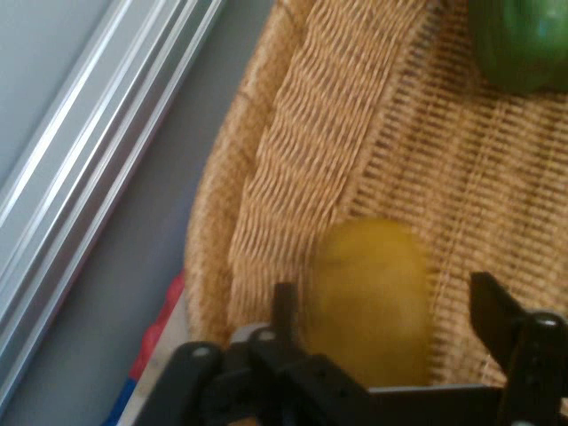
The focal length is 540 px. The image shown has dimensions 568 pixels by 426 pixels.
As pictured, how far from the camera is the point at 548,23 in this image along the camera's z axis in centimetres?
21.9
